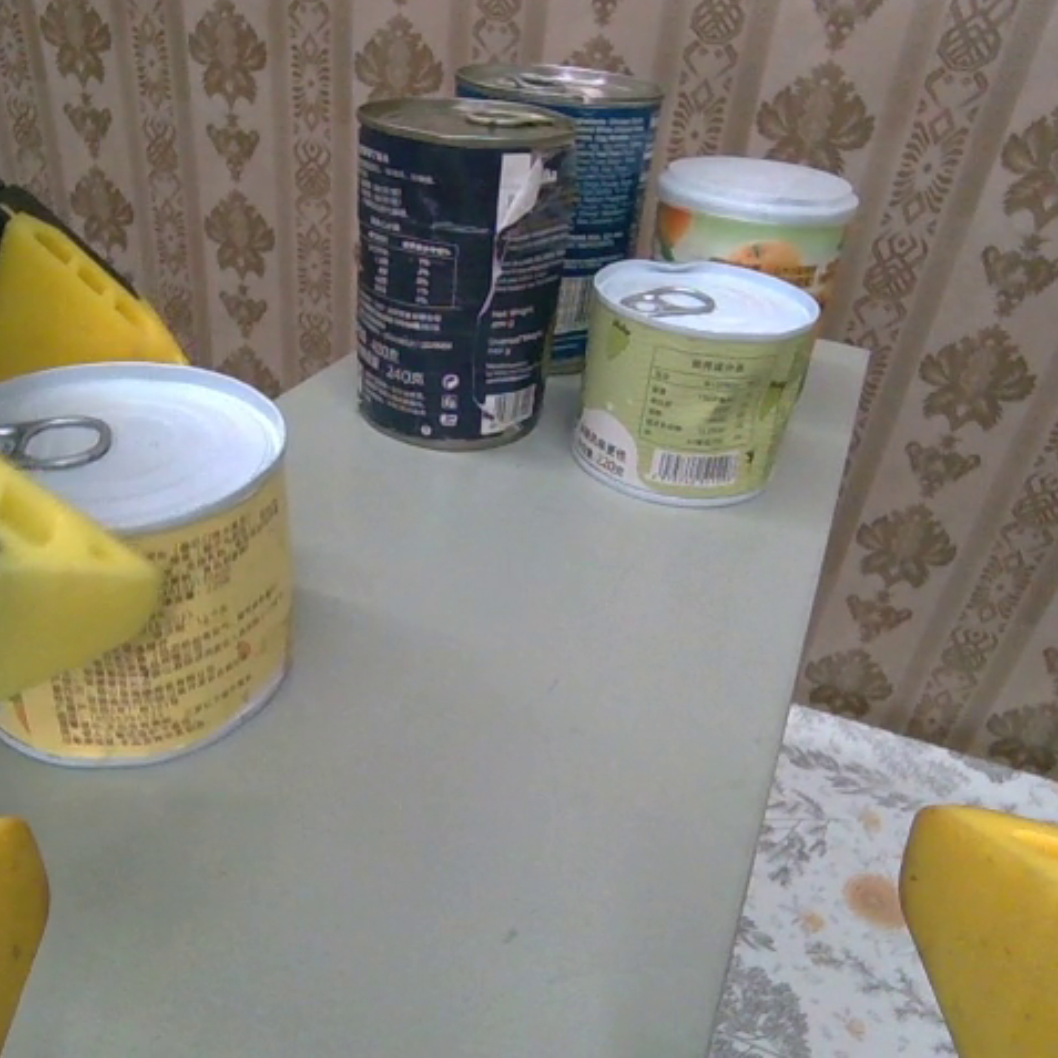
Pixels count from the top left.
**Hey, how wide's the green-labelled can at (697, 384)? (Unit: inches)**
2.8 in

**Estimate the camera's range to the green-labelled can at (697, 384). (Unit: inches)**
10.6 in

